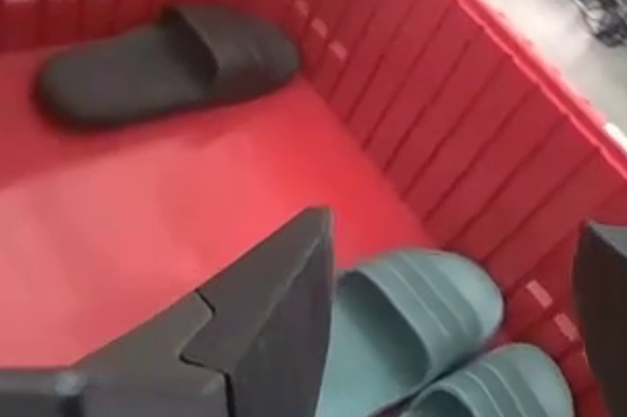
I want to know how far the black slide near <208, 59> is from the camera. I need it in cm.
58.9 cm

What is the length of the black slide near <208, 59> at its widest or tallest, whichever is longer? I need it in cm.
22.4 cm

